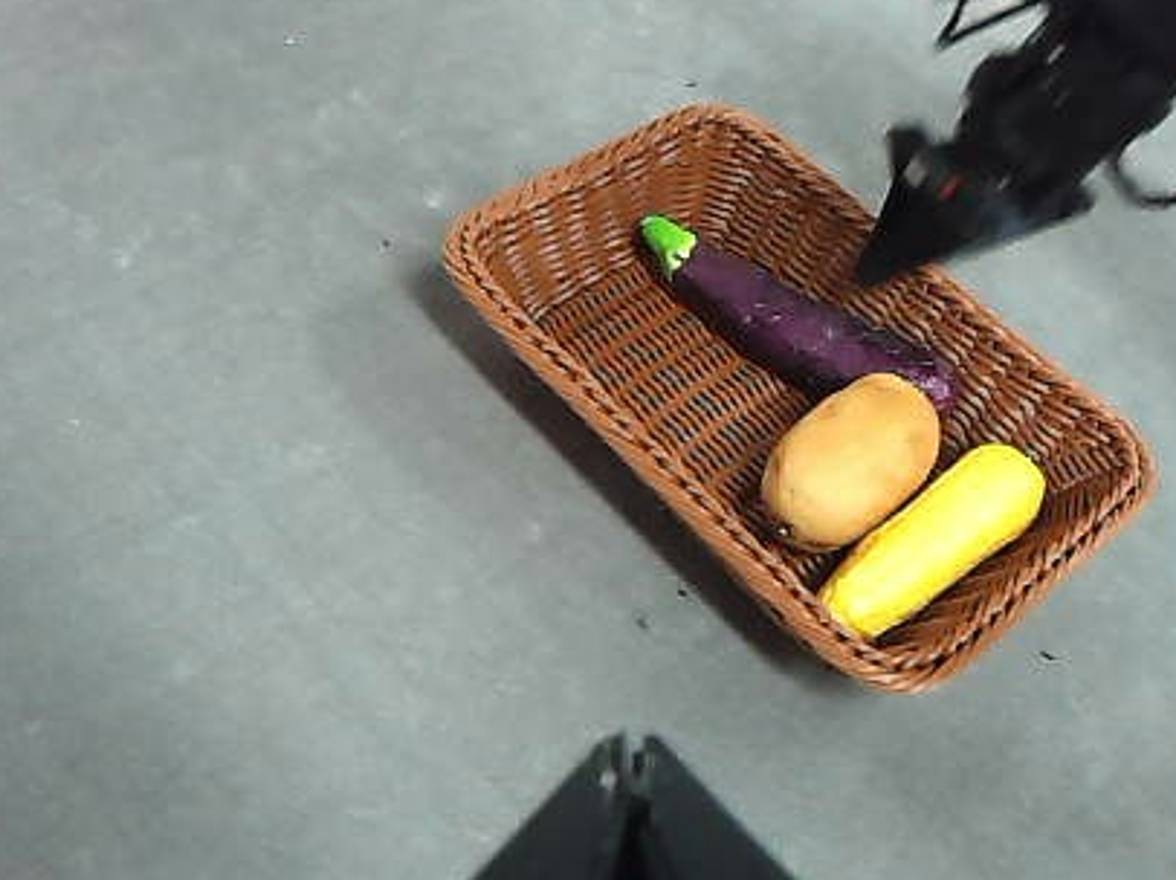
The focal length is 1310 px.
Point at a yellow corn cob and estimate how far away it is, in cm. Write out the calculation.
Pixel: (934, 539)
Opposite edges: (905, 506), (964, 578)
Apparent size = sqrt((964 - 905)^2 + (578 - 506)^2) = 93 px
Real size: about 3.8 cm
Depth = focal length * real size / apparent size = 1310 * 3.8 / 93 = 53.5 cm
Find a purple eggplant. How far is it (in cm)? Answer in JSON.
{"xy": [798, 325], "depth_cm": 61.6}
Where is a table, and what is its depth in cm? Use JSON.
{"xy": [120, 398], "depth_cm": 58.8}
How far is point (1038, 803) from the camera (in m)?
0.546
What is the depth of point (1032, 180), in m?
0.514
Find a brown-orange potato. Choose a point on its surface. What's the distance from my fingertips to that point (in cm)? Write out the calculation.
Where the fingertips would meet: at (629, 780), depth: about 13.3 cm
Brown-orange potato: at (855, 458), depth: about 55.1 cm
Forward = object depth - fingertip depth = 55.1 - 13.3 = 41.8 cm
Right of the fingertips: about 9.5 cm
Down from the fingertips: about -5.1 cm
Distance = sqrt(forward^2 + right^2 + down^2) = sqrt(41.8^2 + 9.5^2 + (-5.1)^2) = 43.2 cm
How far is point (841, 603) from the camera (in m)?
0.526
